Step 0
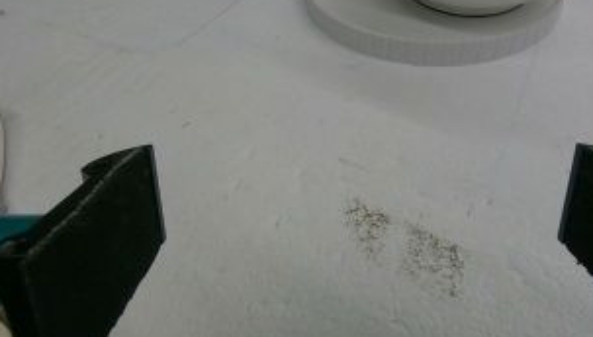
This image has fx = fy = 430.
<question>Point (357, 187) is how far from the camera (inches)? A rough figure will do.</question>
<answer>7</answer>
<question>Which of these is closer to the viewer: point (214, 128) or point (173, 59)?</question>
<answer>point (214, 128)</answer>
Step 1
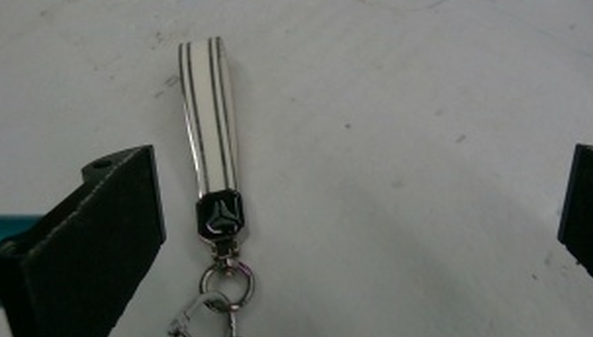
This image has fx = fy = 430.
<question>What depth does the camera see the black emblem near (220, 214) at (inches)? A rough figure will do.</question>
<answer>6</answer>
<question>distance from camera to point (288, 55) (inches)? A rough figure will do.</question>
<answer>8</answer>
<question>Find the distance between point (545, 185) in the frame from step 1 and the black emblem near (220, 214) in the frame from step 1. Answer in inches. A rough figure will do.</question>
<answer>5</answer>
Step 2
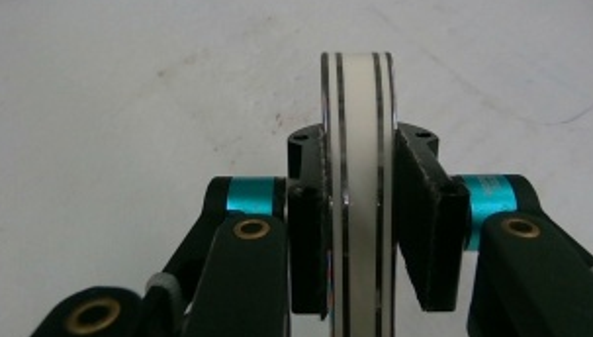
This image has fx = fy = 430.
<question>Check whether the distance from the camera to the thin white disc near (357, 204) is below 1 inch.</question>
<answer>no</answer>
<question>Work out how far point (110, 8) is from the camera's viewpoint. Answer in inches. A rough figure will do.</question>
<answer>10</answer>
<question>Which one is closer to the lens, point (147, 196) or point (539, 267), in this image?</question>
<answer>point (539, 267)</answer>
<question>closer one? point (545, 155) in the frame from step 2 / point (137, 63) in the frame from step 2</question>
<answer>point (545, 155) in the frame from step 2</answer>
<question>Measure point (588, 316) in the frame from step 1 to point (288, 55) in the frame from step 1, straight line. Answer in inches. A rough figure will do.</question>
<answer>6</answer>
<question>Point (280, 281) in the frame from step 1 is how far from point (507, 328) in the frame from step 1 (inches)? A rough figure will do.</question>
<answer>3</answer>
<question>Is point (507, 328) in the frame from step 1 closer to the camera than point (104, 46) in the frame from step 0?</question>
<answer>yes</answer>
